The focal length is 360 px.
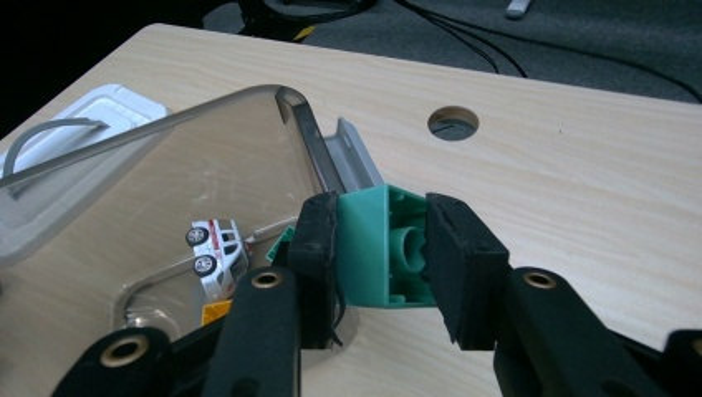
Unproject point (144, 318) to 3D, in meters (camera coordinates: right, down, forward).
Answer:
(-0.171, 0.100, 0.297)

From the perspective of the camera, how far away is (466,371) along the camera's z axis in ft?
0.779

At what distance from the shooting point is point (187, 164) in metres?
0.264

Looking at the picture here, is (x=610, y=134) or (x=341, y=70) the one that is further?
(x=341, y=70)

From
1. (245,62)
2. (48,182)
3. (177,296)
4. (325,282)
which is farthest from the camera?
(245,62)

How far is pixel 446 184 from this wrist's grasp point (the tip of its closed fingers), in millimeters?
225

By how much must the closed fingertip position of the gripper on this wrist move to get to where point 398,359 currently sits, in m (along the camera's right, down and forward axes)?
(0.024, 0.106, 0.136)

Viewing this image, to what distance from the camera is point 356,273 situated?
9.3 centimetres

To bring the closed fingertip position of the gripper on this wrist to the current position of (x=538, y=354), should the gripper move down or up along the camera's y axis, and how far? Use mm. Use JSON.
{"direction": "down", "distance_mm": 18}

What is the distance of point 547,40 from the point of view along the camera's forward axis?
4.511 feet

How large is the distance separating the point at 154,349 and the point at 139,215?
0.876 feet

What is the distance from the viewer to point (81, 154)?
0.760 ft

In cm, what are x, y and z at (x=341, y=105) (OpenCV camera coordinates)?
(-1.0, -10.6, 40.7)

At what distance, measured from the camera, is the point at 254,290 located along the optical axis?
6.6 centimetres

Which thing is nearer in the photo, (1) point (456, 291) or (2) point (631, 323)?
(1) point (456, 291)

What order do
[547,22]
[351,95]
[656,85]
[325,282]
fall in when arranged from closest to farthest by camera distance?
[325,282] → [351,95] → [656,85] → [547,22]

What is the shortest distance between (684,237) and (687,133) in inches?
4.37

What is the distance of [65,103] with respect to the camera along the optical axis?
50.7 cm

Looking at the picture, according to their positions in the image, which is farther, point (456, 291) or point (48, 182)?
point (48, 182)

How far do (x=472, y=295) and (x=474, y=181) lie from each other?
26.3cm

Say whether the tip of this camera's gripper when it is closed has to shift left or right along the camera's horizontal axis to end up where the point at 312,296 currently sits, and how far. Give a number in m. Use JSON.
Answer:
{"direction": "left", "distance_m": 0.017}

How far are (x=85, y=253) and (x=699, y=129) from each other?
20.67 inches

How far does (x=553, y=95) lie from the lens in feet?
1.191

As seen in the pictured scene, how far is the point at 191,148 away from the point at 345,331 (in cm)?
17.3

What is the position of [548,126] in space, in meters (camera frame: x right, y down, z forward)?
(0.189, -0.068, 0.341)

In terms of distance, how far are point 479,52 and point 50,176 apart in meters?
1.472

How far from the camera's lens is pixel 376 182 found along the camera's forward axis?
19.7 cm
